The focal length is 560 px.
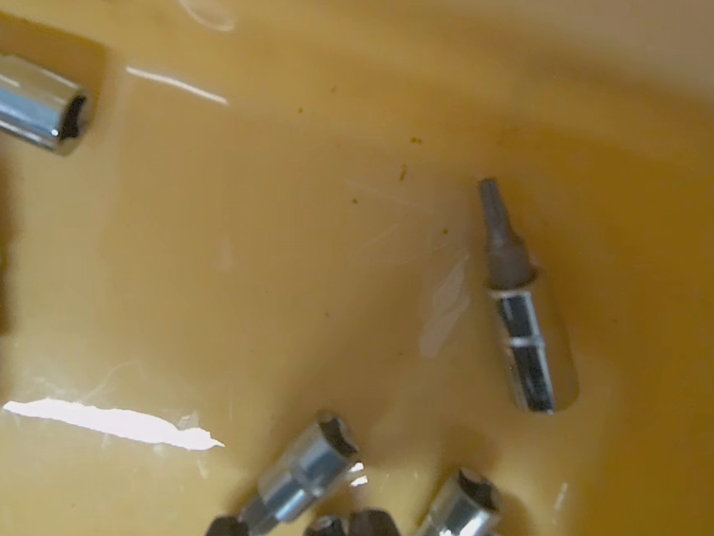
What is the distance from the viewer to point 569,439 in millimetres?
124

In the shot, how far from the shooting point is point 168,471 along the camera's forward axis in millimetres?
113

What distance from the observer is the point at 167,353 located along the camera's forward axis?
0.105 meters

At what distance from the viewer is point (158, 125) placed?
0.298 feet

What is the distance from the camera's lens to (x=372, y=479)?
0.120 meters

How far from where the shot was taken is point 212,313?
104mm

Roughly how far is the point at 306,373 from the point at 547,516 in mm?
57

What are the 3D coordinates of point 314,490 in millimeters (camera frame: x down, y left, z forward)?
(39, 9, 111)

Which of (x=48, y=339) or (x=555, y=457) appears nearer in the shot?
(x=48, y=339)

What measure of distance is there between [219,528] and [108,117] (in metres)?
0.065

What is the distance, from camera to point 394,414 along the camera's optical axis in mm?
117

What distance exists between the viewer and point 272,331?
10.7 centimetres

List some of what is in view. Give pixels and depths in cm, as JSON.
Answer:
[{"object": "yellow storage box", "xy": [374, 44], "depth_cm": 9.4}]

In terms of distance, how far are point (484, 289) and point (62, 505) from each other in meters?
0.095

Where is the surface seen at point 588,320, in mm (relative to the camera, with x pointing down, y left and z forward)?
(8, -41, 117)

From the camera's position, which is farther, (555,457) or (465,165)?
(555,457)

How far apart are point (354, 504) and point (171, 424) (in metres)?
0.041
